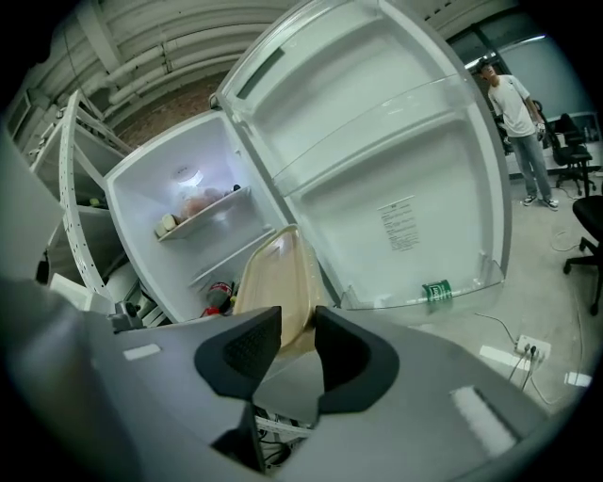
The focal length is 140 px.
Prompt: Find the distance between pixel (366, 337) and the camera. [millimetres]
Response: Estimated at 59 millimetres.

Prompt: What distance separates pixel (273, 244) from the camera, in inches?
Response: It's roughly 8.4 inches from the lens.

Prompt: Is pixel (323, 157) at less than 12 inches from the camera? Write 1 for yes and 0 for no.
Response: 1

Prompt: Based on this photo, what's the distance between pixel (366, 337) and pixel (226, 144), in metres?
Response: It's about 0.650 metres.

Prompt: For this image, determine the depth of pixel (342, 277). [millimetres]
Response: Estimated at 351 millimetres.

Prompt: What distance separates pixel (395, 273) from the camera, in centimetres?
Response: I'd estimate 29.4 centimetres.

